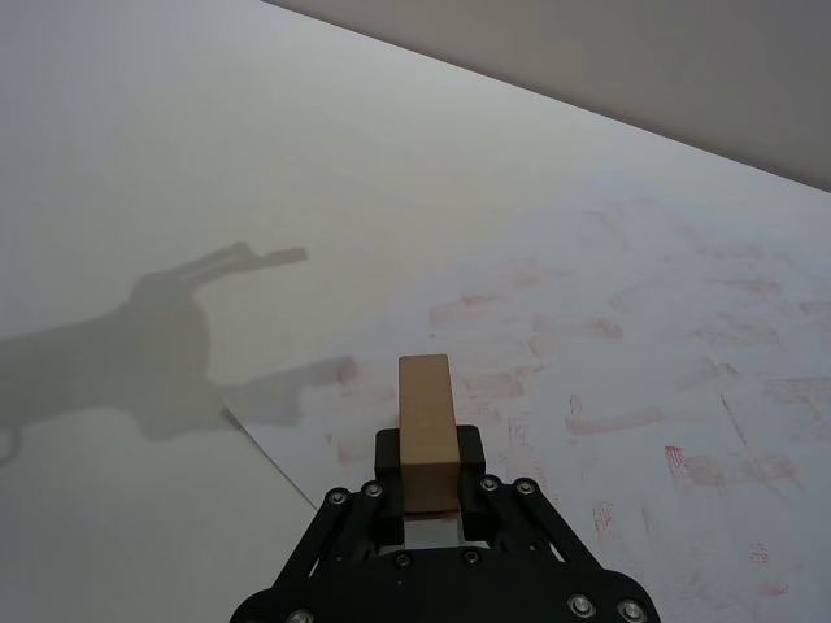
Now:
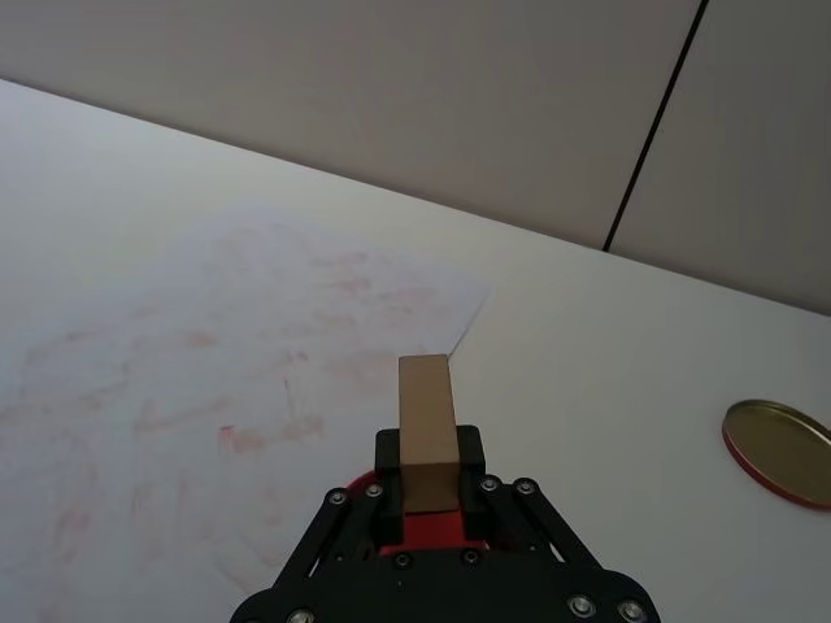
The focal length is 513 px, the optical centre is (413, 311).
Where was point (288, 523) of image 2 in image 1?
[800, 604]
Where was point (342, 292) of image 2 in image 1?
[749, 293]
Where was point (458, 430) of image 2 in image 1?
on the gripper
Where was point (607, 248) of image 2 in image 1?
out of view
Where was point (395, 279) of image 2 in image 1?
[811, 286]
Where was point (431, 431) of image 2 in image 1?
moved
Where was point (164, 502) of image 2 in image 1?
[631, 532]
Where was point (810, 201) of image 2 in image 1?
out of view
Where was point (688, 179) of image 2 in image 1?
out of view
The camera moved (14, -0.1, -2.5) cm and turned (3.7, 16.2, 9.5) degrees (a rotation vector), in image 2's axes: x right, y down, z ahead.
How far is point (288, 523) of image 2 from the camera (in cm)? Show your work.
Same point in image 1: (800, 604)
Lens distortion: small
With the camera's turn undone = (800, 604) rotated by (-3.7, -16.2, -9.5) degrees = (654, 549)
Disparity in x = 654 - 288 = 366 px
Pixels from centre = 654 - 413 = 241 px
Depth = (focal length × move right - pixels from centre × move ahead) / disparity = (513 × 14 - 241 × (-2.5)) / 366 = (7182 - (-602.5)) / 366 = 7784.5 / 366 = 21.3 cm
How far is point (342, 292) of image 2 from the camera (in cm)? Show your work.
Same point in image 1: (749, 293)
Lens distortion: small
With the camera's turn undone = (749, 293) rotated by (-3.7, -16.2, -9.5) degrees = (566, 289)
Disparity in x = 566 - 342 = 224 px
Pixels from centre = 566 - 413 = 153 px
Depth = (focal length × move right - pixels from centre × move ahead) / disparity = (513 × 14 - 153 × (-2.5)) / 224 = (7182 - (-382.5)) / 224 = 7564.5 / 224 = 33.8 cm
